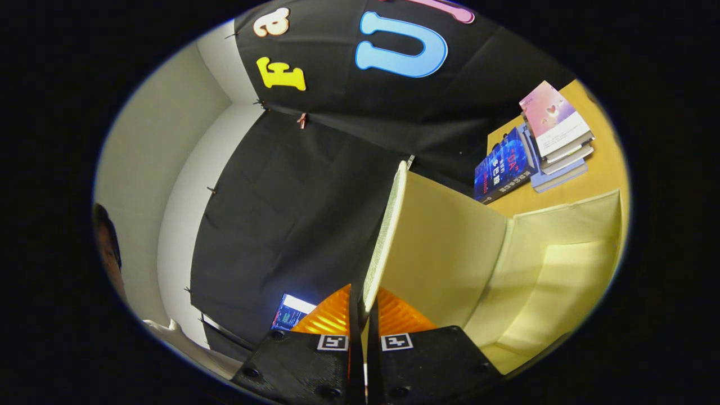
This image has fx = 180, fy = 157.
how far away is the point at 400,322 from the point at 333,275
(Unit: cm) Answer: 89.7 cm
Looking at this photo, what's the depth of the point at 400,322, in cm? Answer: 8.7 cm
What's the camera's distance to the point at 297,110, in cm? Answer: 107.0 cm
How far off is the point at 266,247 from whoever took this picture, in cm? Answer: 92.6 cm
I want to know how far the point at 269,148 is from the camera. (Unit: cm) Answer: 110.2 cm
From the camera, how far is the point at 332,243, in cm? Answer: 94.3 cm
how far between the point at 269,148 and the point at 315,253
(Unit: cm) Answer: 88.2 cm
